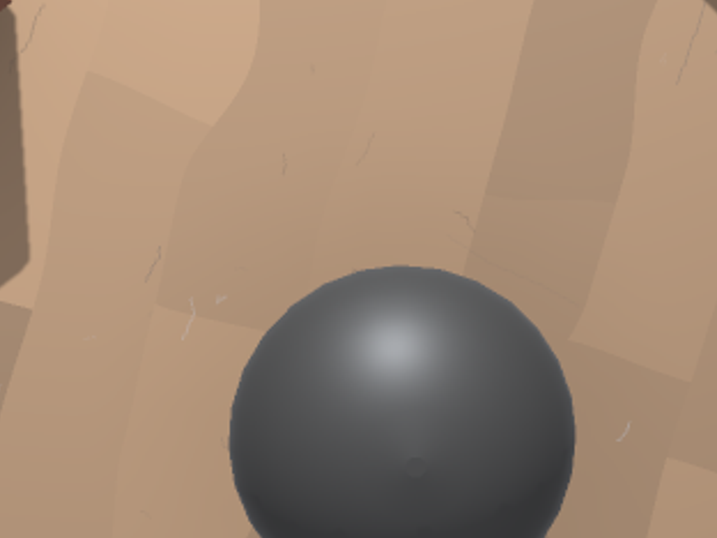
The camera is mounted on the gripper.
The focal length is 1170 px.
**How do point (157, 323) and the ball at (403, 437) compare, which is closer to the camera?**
the ball at (403, 437)

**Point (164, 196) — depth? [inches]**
10.2 inches

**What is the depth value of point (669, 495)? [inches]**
10.3 inches

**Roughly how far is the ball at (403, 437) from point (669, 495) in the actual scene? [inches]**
3.8 inches

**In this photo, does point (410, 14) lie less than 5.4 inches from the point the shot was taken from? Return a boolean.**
false

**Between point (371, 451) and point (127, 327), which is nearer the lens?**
point (371, 451)

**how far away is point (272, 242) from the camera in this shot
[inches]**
10.2 inches

